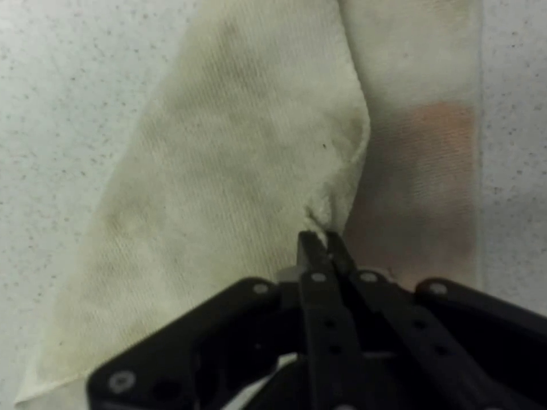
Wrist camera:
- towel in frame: true
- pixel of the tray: no tray in this image
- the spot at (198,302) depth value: 21.2 centimetres
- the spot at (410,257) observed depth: 23.4 centimetres
